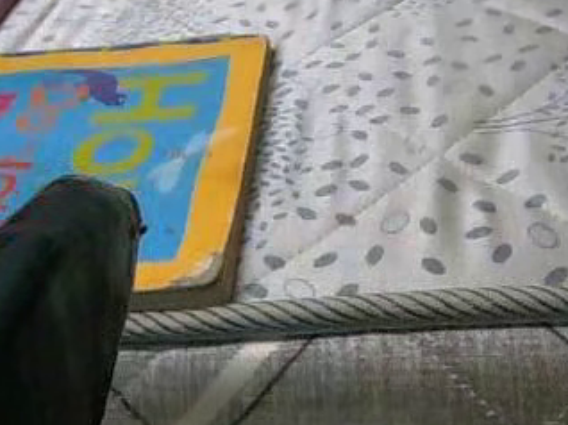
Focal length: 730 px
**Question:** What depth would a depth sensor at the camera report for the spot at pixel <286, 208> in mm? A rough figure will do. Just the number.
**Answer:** 261

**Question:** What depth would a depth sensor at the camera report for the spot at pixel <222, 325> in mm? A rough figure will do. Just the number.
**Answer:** 227

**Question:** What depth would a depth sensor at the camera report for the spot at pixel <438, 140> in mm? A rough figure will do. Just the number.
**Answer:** 274

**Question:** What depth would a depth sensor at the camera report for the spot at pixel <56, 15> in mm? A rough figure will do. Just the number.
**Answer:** 415

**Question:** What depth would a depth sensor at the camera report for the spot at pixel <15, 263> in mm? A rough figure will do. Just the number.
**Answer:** 71

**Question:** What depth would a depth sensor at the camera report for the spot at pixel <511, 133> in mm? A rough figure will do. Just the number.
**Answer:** 269

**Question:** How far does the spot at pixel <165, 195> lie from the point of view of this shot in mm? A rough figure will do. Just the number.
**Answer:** 263

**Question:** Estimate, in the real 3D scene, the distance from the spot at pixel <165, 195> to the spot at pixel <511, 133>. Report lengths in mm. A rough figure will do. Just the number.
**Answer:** 130

